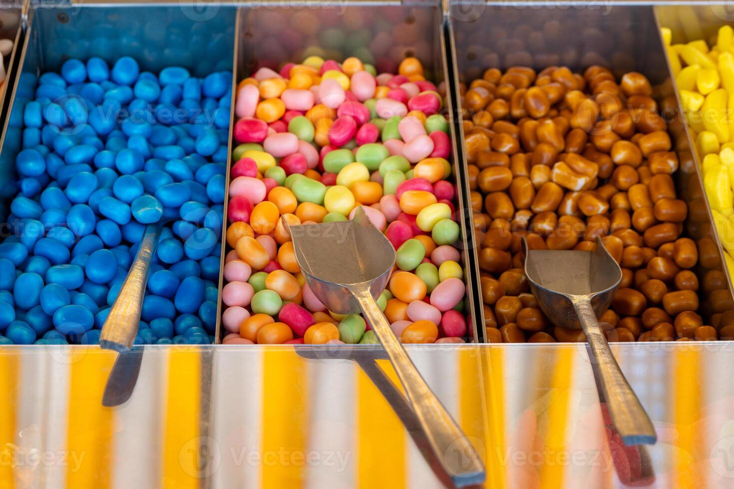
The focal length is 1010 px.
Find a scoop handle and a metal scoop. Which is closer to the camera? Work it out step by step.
Scoop handle: pixel (615, 382), depth ≈ 52.1 cm
Metal scoop: pixel (581, 308), depth ≈ 59.3 cm
Depths: 52.1 < 59.3
Answer: scoop handle
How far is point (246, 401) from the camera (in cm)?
53.0
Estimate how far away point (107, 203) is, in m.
0.674
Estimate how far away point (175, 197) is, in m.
0.683
